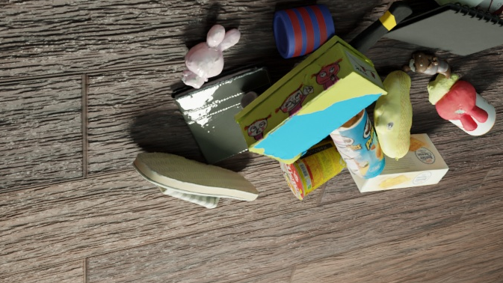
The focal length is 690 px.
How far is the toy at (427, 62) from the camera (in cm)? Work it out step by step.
Opposite edges: (404, 65), (451, 74)
Physical span ≈ 9.3 cm
Span in the image = √((451 - 404)² + (74 - 65)²) = 48 px
Distance = focal length × physical span / span in the image = 690 × 9.3 / 48 = 133.7 cm
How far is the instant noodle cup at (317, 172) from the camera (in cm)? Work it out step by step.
Opposite edges: (287, 183), (339, 154)
Physical span ≈ 11.8 cm
Span in the image = √((339 - 287)² + (183 - 154)²) = 60 px
Distance = focal length × physical span / span in the image = 690 × 11.8 / 60 = 135.7 cm
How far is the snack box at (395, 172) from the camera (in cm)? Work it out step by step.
Opposite edges: (359, 191), (437, 149)
Physical span ≈ 18.7 cm
Span in the image = √((437 - 359)² + (191 - 149)²) = 89 px
Distance = focal length × physical span / span in the image = 690 × 18.7 / 89 = 145.0 cm
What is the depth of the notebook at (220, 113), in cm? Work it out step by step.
Opposite edges: (179, 112), (270, 82)
Physical span ≈ 16.6 cm
Span in the image = √((270 - 179)² + (112 - 82)²) = 96 px
Distance = focal length × physical span / span in the image = 690 × 16.6 / 96 = 119.3 cm
